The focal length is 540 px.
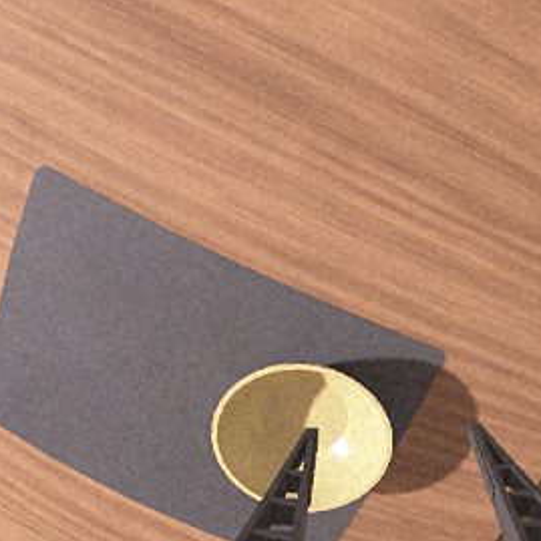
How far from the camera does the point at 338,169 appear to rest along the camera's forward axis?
29.9cm

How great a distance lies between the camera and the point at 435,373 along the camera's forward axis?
32.2cm

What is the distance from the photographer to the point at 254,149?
11.89 inches

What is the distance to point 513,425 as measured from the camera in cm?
32.7

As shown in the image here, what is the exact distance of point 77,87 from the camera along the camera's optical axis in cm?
30.7

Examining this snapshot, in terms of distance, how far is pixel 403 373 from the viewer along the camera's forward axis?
1.064 feet

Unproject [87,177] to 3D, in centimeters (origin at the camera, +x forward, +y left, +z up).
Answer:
(32.0, 11.4, 5.3)

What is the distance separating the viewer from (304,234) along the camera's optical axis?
311 millimetres

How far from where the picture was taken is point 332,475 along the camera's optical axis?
0.330 meters

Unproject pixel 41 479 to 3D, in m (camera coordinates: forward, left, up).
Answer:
(0.388, 0.184, -0.169)

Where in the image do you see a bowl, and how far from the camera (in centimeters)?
(282,415), 33.7 centimeters
